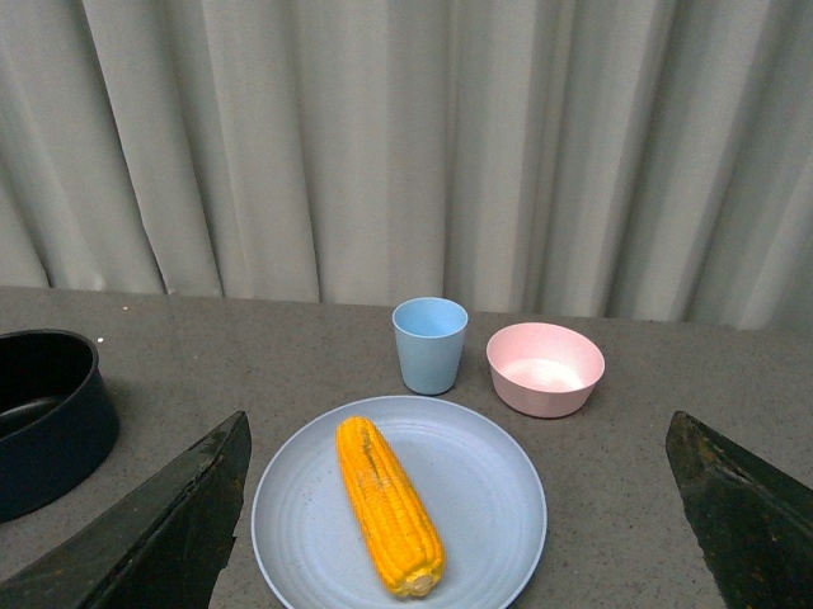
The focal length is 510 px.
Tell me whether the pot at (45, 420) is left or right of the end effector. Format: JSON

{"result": "left"}

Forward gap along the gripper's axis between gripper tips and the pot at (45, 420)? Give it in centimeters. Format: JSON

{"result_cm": 22.1}

